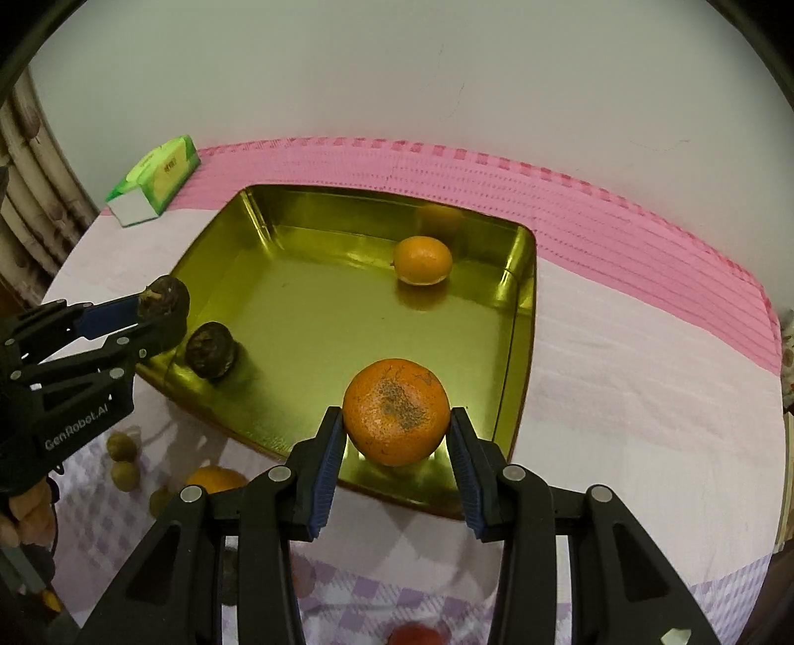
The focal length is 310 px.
<question>Depth-wise, which is further back, the gold tray at pixel x=291, y=265 or the speckled orange at pixel x=395, y=406?</question>
<answer>The gold tray.</answer>
<question>dist the gold tray at pixel x=291, y=265 to the cloth at pixel x=654, y=390?</question>
<answer>30.6 cm.</answer>
<question>Hey, how wide's the speckled orange at pixel x=395, y=406?</question>
<answer>3.8 cm.</answer>
<question>What's the distance from my viewpoint to the cloth at pixel x=654, y=390?</question>
<answer>17.0 cm.</answer>
